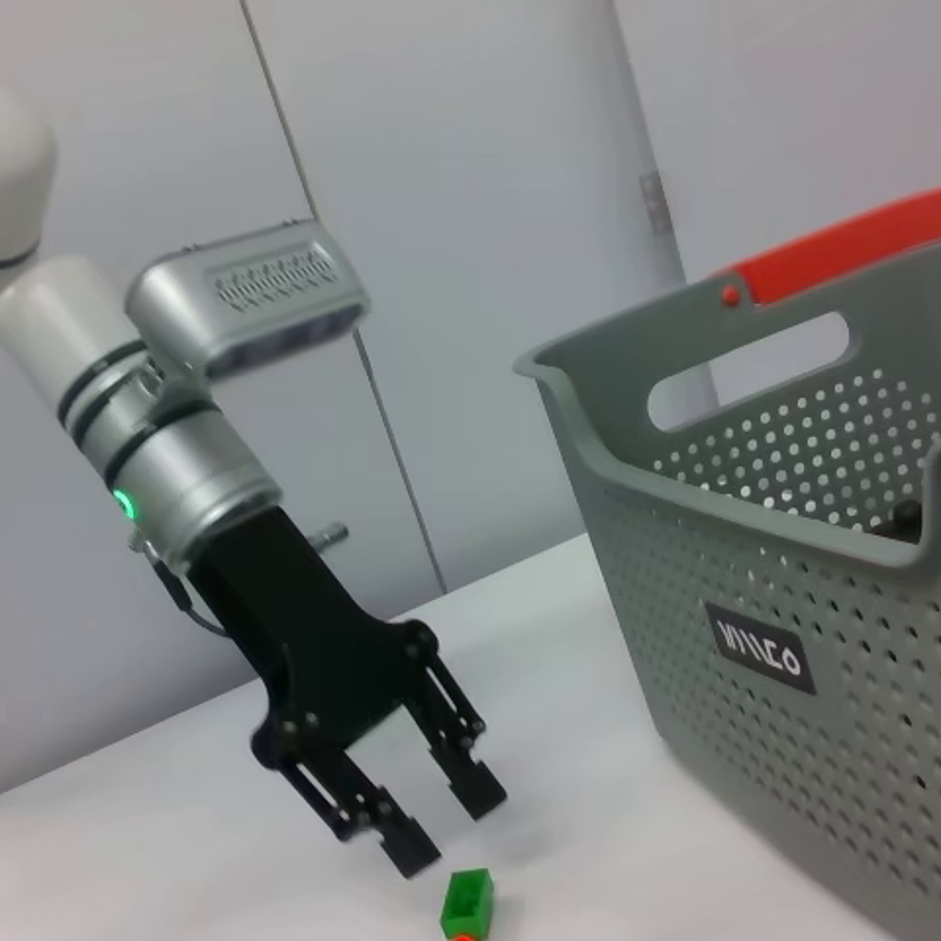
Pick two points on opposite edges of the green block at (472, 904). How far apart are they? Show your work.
True span ≈ 2.0 cm
Opposite edges: (444, 904), (493, 904)
Span in pixels = 493 − 444 = 49 px
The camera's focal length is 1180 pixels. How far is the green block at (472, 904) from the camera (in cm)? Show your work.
Distance = focal length × true span / span in pixels = 1180 × 2.0 / 49 = 48.2 cm
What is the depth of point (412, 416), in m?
0.87
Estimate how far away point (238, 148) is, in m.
0.81
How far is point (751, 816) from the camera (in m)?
0.47
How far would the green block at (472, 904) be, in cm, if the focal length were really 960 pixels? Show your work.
Distance = focal length × true span / span in pixels = 960 × 2.0 / 49 = 39.2 cm
